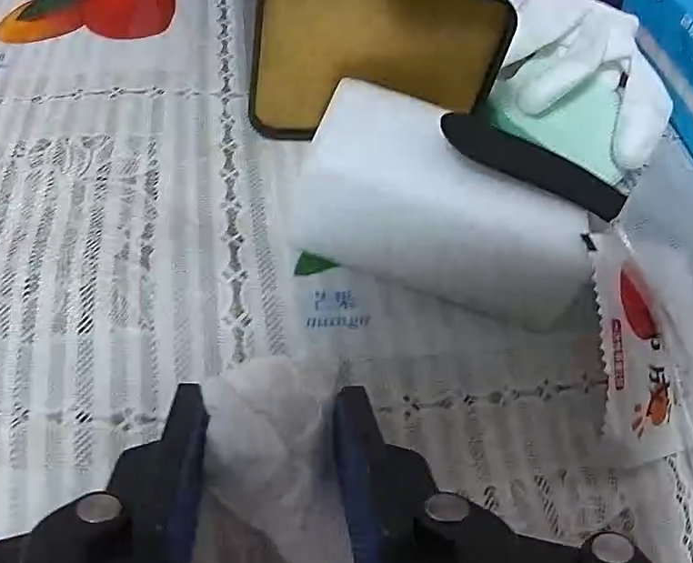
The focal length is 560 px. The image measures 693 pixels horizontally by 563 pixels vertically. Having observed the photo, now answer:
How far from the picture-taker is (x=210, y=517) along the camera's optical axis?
0.372 ft

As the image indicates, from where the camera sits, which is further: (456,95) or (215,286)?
(456,95)

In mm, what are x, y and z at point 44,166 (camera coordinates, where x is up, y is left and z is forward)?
(37, 96, 157)

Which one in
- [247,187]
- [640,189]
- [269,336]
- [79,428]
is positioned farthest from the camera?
[640,189]

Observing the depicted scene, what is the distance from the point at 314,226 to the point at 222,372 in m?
0.05

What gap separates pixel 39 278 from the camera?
135 mm

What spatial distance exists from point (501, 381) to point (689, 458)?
72 mm

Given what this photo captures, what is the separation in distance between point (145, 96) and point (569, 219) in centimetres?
14.7

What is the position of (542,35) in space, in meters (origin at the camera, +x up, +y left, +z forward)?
(0.103, -0.087, 0.213)

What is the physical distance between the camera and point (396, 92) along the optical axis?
0.16 m

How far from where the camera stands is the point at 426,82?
17.3 centimetres

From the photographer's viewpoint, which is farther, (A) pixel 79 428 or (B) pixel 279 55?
(B) pixel 279 55

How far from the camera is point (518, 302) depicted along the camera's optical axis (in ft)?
0.50

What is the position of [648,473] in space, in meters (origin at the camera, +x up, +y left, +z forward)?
(-0.056, -0.090, 0.140)

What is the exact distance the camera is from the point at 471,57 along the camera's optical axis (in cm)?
16.6

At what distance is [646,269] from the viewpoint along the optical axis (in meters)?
0.15

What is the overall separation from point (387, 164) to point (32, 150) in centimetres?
11.7

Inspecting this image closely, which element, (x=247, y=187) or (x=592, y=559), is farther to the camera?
(x=247, y=187)

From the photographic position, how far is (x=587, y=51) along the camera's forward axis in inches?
8.08

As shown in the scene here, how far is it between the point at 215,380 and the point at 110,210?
0.215 ft

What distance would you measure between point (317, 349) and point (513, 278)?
0.06 meters

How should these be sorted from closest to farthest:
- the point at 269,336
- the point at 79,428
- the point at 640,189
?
1. the point at 79,428
2. the point at 269,336
3. the point at 640,189

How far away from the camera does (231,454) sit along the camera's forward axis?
11.5 cm
